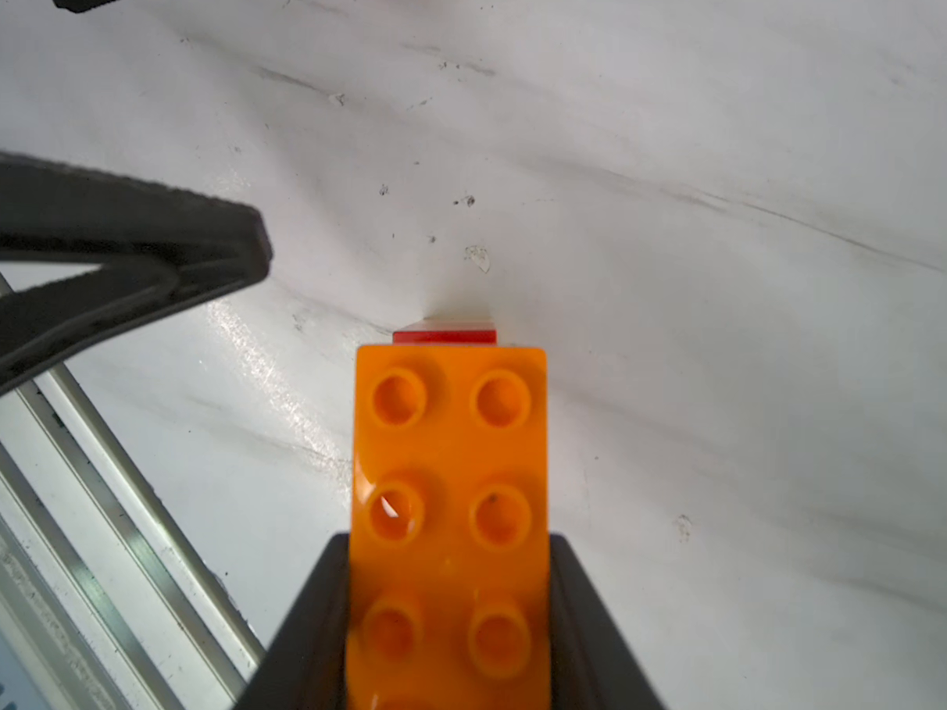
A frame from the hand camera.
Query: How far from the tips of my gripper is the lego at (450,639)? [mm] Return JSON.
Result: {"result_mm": 20}
